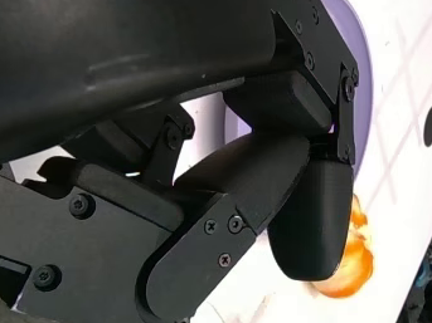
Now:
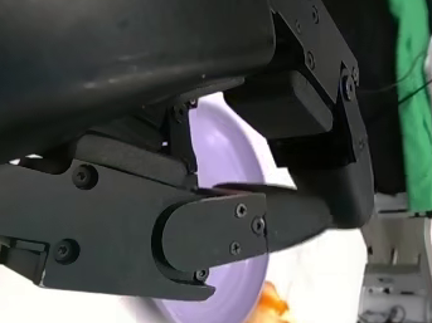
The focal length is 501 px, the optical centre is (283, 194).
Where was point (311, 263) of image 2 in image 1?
[399, 179]
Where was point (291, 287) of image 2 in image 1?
[373, 201]
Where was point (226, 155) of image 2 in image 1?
hidden
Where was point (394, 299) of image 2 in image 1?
out of view
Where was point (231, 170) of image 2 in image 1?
hidden
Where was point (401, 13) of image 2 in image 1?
out of view
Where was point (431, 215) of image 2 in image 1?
out of view
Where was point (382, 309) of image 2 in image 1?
out of view
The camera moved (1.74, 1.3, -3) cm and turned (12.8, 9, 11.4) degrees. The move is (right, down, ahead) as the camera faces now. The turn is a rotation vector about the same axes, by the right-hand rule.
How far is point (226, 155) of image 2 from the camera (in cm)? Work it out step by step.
Same point in image 1: hidden, so can't triangulate
Estimated depth ≈ 49.2 cm
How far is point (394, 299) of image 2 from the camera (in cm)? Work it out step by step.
Same point in image 1: out of view, so can't triangulate
Estimated depth ≈ 245.7 cm
